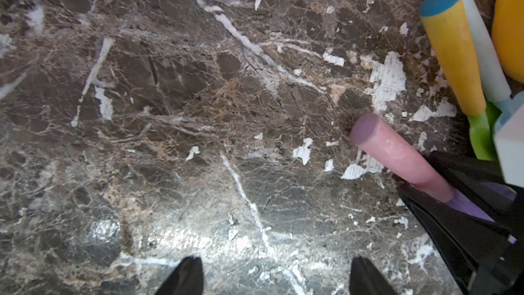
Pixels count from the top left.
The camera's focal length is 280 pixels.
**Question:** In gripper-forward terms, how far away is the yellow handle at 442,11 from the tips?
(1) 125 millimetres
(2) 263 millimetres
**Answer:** (1) 125 millimetres

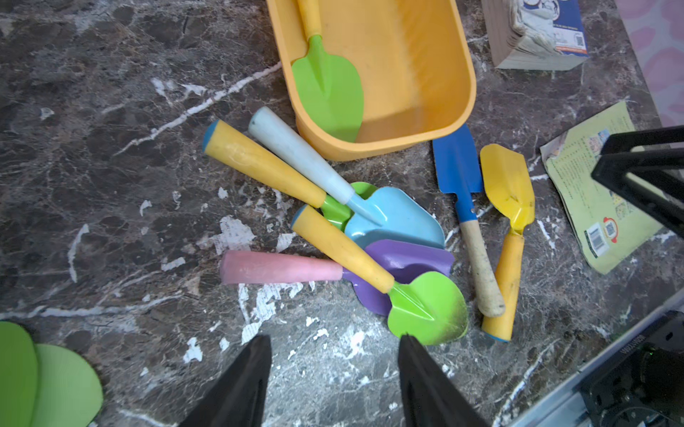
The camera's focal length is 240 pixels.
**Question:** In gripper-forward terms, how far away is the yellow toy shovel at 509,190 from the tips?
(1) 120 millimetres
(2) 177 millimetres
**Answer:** (2) 177 millimetres

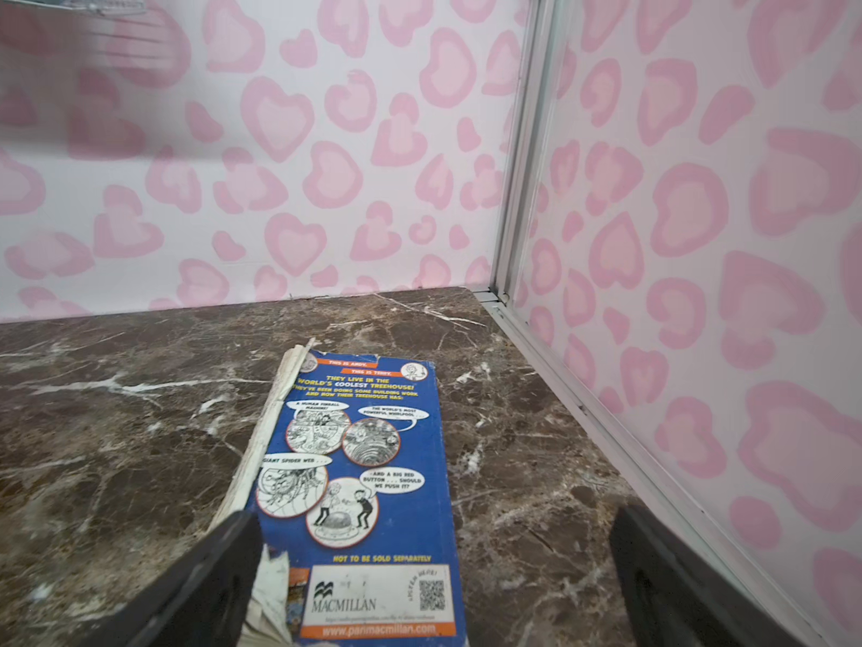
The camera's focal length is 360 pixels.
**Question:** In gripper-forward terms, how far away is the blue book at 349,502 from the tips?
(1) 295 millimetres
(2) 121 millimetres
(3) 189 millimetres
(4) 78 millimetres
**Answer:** (4) 78 millimetres

